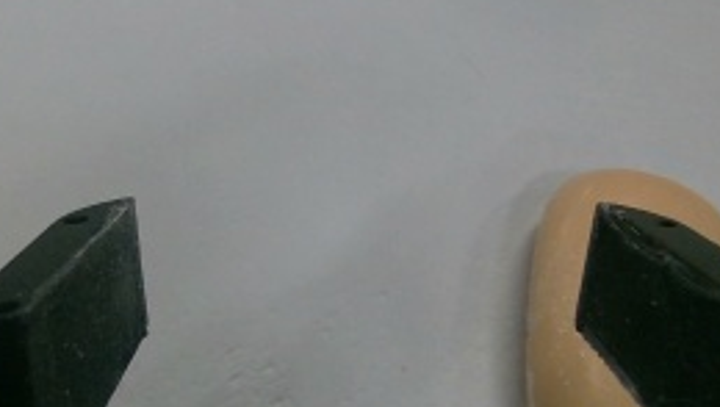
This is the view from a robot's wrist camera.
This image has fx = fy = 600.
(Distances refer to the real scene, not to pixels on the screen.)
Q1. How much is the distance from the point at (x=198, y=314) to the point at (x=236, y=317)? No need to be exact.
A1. 0.01 metres.

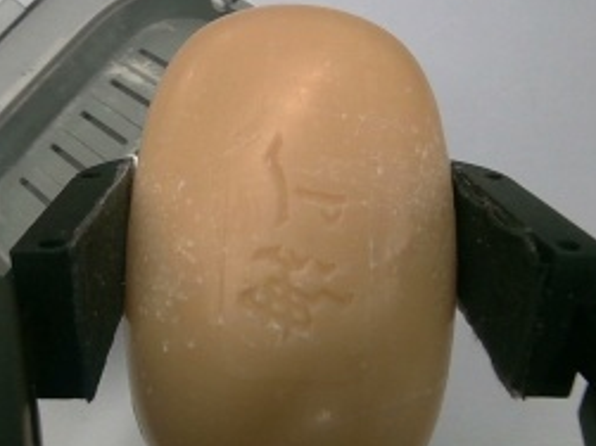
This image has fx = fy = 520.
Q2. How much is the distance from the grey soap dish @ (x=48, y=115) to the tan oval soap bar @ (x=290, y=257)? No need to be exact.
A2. 0.14 metres.

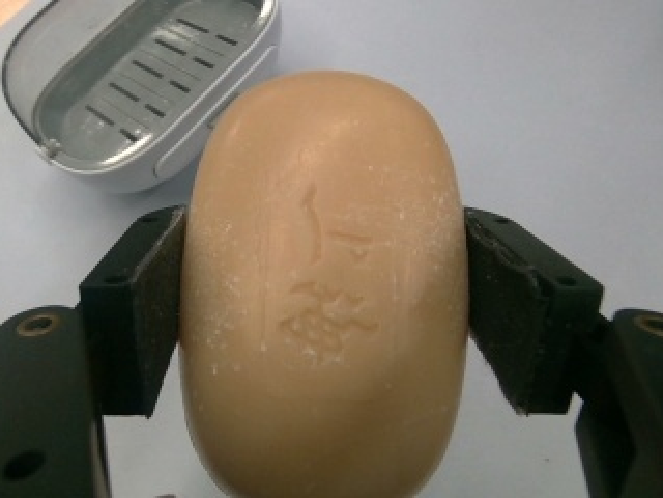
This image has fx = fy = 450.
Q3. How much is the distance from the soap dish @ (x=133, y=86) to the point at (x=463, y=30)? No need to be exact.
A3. 0.18 metres.

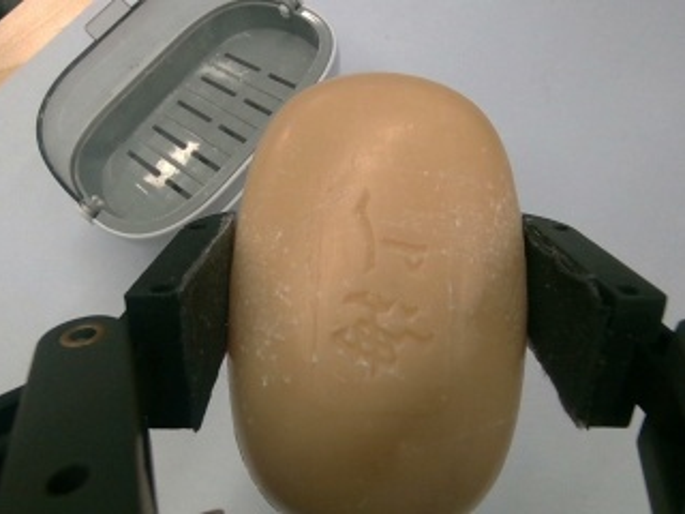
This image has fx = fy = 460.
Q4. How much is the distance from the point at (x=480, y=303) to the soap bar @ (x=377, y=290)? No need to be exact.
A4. 0.02 metres.

